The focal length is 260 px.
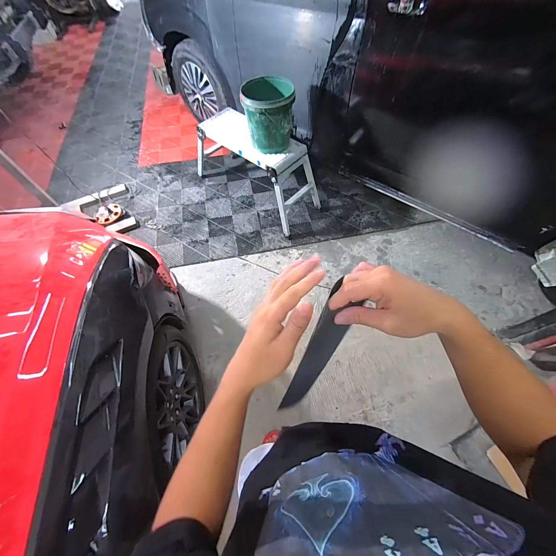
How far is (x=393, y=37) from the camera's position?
4.044ft

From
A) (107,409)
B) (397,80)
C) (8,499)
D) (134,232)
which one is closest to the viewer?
(8,499)

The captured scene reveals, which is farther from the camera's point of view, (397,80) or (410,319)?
(397,80)

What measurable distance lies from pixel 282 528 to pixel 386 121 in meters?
1.99

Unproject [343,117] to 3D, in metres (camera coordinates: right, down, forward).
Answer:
(0.438, -1.068, 1.716)

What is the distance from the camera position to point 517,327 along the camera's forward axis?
1.41 meters

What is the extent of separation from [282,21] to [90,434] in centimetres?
211.7

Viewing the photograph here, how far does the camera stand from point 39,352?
0.65 metres

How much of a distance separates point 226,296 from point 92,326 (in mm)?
962

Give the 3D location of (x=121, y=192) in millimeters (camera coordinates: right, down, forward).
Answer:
(-1341, -732, 2211)

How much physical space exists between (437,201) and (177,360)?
1.85 m

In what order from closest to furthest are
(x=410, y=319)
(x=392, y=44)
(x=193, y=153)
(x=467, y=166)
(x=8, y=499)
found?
(x=410, y=319), (x=8, y=499), (x=392, y=44), (x=467, y=166), (x=193, y=153)

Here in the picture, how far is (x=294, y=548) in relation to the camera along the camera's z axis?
24.4 cm

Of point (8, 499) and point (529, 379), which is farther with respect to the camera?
point (8, 499)

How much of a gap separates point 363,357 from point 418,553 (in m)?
1.31

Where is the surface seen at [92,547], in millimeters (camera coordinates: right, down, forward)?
(-387, 561, 539)

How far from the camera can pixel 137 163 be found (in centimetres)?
242.3

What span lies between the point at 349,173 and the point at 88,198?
6.693 ft

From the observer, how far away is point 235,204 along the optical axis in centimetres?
213.7

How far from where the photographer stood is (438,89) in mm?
1417

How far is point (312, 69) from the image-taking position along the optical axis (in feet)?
5.12

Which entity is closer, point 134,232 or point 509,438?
point 509,438

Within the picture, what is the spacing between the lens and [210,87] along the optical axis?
2.29m
